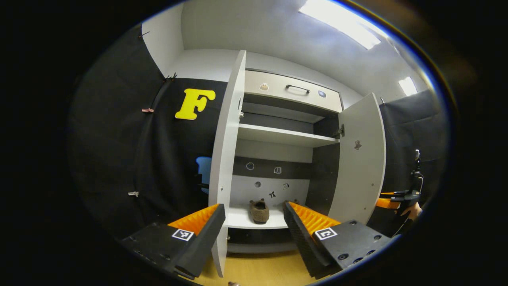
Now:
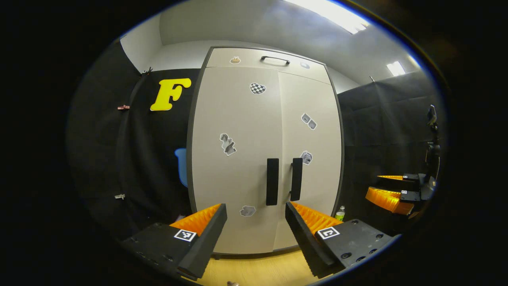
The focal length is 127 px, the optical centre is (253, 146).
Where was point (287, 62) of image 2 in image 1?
[307, 91]
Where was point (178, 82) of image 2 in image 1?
[203, 93]
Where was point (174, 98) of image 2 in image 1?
[199, 109]
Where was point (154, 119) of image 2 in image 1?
[178, 126]
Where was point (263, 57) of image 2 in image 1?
[288, 86]
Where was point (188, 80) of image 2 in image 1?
[212, 92]
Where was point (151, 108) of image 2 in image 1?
[176, 115]
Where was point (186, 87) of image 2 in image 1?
[210, 100]
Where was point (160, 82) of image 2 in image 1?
[185, 90]
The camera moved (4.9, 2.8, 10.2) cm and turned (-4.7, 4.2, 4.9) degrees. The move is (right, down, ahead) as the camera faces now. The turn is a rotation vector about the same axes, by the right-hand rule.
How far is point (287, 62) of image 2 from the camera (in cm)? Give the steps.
In image 1: (307, 91)
Lens distortion: too large to triangulate
Depth ≈ 40.1 cm
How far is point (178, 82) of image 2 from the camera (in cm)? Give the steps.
In image 1: (203, 93)
Lens distortion: too large to triangulate
Depth ≈ 72.9 cm
